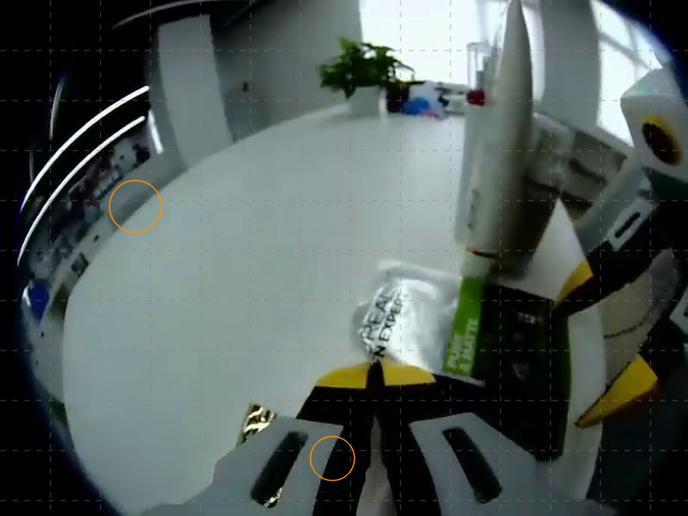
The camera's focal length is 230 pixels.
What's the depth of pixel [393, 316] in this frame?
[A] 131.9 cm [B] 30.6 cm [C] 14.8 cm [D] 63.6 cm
C
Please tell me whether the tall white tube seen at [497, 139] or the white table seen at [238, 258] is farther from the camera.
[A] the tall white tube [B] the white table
B
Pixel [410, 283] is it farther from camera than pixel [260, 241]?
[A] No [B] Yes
A
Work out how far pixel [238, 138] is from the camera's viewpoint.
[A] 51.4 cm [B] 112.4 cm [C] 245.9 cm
C
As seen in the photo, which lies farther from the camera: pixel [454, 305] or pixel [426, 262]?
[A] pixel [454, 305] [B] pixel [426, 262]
B
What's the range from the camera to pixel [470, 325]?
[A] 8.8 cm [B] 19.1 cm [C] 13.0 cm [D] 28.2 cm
C
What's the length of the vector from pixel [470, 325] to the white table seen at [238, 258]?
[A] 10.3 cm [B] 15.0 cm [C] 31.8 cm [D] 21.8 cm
D
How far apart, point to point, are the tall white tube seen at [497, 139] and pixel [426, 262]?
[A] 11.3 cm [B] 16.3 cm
A
